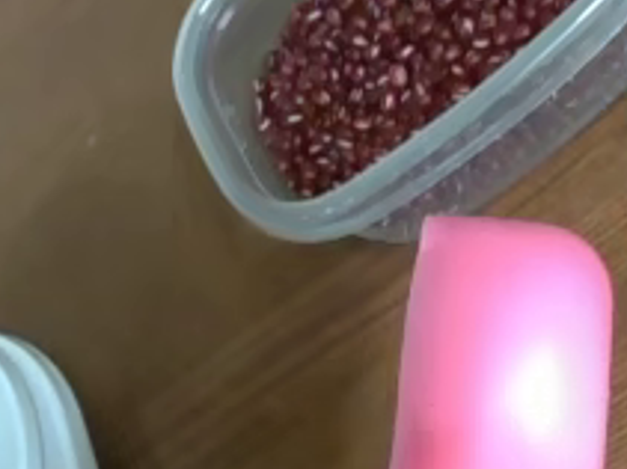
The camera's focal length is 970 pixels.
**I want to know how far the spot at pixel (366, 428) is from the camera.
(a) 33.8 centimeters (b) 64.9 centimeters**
a

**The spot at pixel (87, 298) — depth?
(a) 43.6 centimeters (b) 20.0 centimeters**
a

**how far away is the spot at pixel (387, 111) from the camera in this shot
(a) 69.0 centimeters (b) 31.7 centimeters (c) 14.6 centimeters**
b

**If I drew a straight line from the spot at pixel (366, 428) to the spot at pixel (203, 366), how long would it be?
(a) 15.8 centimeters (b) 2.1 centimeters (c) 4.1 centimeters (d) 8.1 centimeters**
d

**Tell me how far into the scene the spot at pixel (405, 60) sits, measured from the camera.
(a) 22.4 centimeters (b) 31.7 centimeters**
b

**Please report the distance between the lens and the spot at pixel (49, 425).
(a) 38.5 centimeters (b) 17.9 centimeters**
a

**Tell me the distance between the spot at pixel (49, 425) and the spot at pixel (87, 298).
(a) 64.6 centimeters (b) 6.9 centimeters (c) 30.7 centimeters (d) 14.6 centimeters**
b

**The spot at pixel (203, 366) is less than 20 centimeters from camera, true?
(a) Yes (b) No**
b

